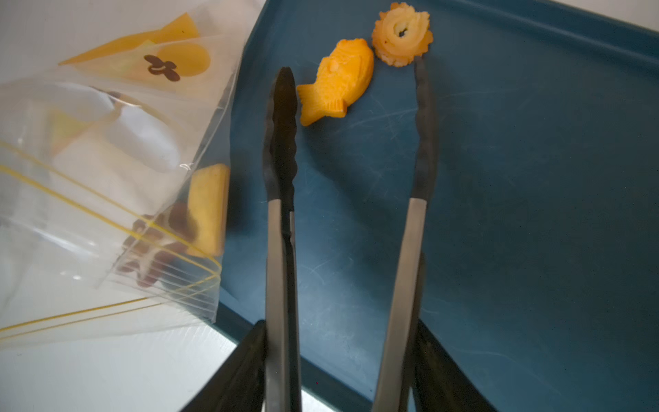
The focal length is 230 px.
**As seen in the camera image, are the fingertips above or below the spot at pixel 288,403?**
Above.

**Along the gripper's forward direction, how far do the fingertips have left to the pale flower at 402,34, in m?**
Approx. 0.127 m.

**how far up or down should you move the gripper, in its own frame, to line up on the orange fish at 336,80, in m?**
Up by 0.087 m.

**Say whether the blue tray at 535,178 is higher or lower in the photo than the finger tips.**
Higher.

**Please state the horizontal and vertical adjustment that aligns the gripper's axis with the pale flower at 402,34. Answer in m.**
Right by 0.045 m, then up by 0.113 m.

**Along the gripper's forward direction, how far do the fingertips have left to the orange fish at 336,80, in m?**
Approx. 0.106 m.

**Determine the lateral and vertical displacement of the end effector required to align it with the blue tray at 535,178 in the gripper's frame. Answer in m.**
Right by 0.124 m, then up by 0.036 m.

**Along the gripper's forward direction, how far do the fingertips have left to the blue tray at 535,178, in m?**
Approx. 0.073 m.

